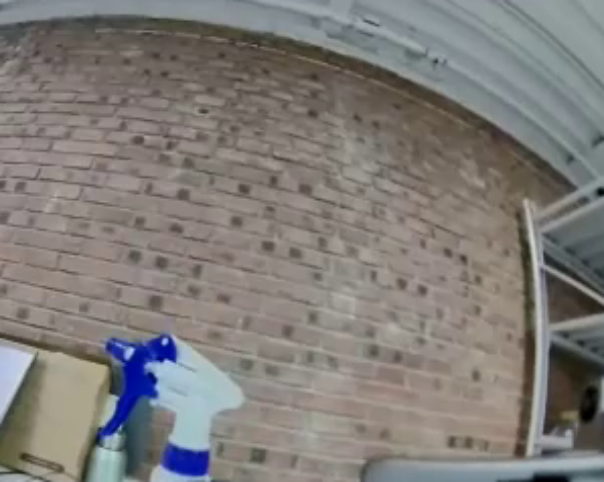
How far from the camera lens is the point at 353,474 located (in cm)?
70.8

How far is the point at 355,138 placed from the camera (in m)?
1.184

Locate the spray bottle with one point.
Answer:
(189, 418)

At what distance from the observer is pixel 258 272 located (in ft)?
2.771

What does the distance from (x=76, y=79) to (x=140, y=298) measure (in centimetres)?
91.7

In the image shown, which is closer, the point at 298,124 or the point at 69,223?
the point at 69,223

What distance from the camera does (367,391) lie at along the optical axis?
2.678 feet

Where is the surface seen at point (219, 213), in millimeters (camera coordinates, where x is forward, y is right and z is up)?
(880, -230, 84)

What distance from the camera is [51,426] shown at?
1.112 ft

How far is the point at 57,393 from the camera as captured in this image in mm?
377

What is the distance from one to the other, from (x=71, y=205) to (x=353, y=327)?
35.26 inches

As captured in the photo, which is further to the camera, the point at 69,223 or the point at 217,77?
the point at 217,77

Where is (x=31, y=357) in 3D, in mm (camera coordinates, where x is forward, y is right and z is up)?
(378, -479, -188)

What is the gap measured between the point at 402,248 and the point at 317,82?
0.726 m

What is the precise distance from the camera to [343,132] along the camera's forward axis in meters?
1.177

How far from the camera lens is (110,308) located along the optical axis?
0.665m

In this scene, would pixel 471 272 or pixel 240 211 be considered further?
pixel 471 272

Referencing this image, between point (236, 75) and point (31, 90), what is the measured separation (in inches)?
30.65
